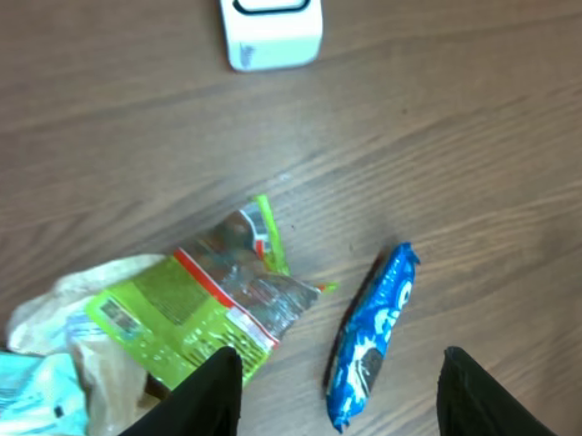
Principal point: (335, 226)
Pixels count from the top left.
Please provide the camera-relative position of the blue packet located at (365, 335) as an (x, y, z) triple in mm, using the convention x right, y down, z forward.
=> (29, 105, 390)
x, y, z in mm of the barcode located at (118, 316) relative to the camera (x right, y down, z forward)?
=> (-179, 74, 333)
